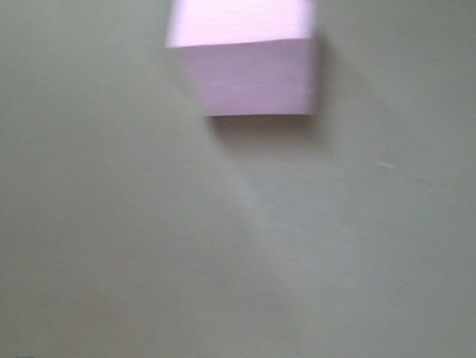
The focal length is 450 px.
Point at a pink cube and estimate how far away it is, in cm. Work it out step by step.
Location: (242, 26)
Endpoints: (171, 20), (315, 23)
Span in the image = sqrt((315 - 171)^2 + (23 - 20)^2) = 144 px
Actual span: about 6.8 cm
Depth = focal length * actual span / span in the image = 450 * 6.8 / 144 = 21.2 cm
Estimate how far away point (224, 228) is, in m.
0.24
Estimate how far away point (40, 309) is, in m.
0.26
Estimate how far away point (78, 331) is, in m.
0.25
